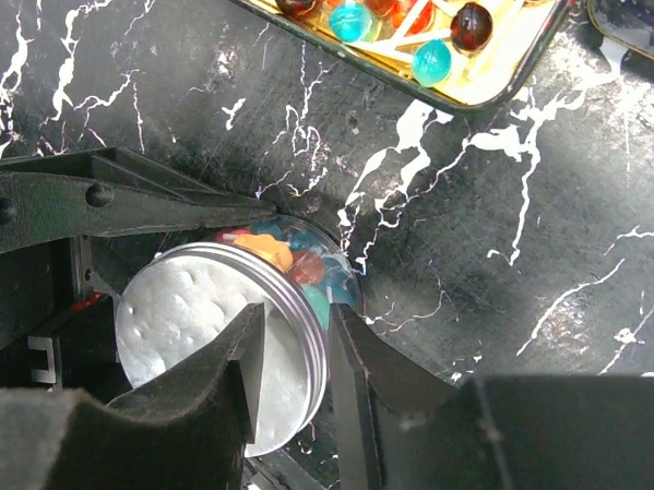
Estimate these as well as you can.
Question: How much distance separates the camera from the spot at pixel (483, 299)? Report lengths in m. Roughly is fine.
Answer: about 0.20 meters

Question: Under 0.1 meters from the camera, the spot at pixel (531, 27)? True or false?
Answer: false

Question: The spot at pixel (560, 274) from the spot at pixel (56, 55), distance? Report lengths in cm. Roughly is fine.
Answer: about 26 centimeters

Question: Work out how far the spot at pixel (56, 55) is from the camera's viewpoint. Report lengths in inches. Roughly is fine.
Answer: about 9 inches

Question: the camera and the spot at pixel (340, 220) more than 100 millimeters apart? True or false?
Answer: true

